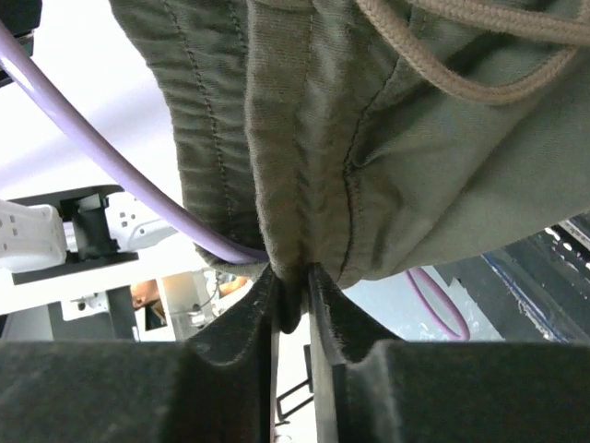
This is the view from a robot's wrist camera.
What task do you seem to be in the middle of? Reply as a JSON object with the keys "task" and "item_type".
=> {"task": "handling a garment with the gripper, possibly to hang it up", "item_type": "clothing"}
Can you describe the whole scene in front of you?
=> Your dark gripper fingers are at the bottom of the view, right against an olive-green garment with stitched seams and a tan cord. A thin purple bar runs in from the upper left and passes behind the fabric, with a purple loop showing lower right. Behind are a white surface and some white and black equipment.
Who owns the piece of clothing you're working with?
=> I can't tell from the photo who owns it.
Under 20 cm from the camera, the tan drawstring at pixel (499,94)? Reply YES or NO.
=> YES
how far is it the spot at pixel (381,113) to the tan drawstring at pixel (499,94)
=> about 3.3 cm
